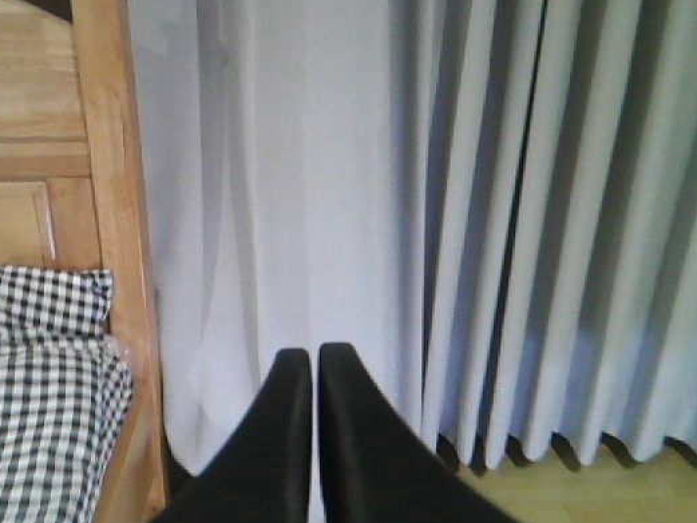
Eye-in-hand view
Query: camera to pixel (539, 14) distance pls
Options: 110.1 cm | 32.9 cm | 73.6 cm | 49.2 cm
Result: 110.1 cm
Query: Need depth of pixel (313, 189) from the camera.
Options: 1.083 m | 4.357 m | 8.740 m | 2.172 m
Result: 1.083 m
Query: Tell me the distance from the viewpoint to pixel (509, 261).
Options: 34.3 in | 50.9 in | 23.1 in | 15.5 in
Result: 50.9 in
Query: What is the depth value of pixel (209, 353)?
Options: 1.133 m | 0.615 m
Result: 1.133 m
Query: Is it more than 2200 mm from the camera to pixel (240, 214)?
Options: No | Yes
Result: No
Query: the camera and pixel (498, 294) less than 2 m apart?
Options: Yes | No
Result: Yes
